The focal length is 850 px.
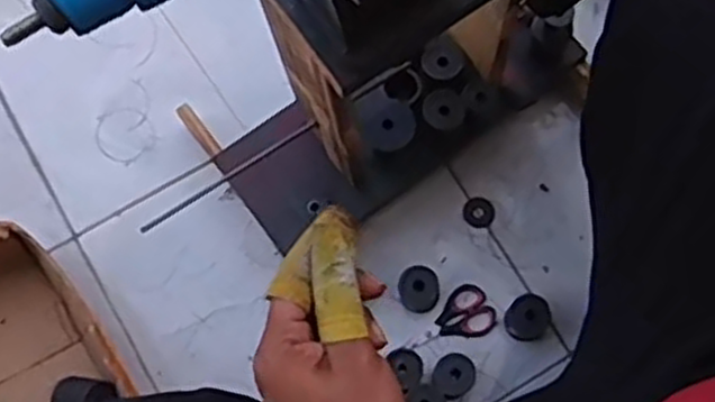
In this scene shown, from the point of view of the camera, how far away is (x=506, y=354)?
3.035 feet

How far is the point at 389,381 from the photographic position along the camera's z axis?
469mm

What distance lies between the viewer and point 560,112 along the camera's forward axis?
39.02 inches

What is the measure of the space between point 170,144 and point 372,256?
0.870 feet

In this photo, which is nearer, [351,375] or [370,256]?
[351,375]

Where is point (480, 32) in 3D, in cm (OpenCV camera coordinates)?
(12.7, -17.4, 87.2)

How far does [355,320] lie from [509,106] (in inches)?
20.13

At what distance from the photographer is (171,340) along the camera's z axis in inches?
37.72

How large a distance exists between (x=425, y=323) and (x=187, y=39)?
1.439ft

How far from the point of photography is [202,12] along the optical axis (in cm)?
103.7

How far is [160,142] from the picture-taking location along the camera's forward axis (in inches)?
39.28

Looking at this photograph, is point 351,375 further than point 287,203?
No

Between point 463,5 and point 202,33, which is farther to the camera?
point 202,33

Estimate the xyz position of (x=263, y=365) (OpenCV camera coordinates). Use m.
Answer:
(-0.051, 0.090, 0.469)

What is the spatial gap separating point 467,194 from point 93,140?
0.434 m

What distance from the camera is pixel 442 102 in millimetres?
887

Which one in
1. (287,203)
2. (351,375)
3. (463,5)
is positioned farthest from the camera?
(287,203)

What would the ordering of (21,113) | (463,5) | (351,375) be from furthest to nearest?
(21,113), (463,5), (351,375)

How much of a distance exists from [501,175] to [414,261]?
0.473 feet

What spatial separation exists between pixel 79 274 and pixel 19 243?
0.243 ft

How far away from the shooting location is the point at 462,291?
94.0 centimetres

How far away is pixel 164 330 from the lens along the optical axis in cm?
96.0

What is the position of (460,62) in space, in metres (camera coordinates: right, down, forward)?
(0.109, -0.147, 0.900)
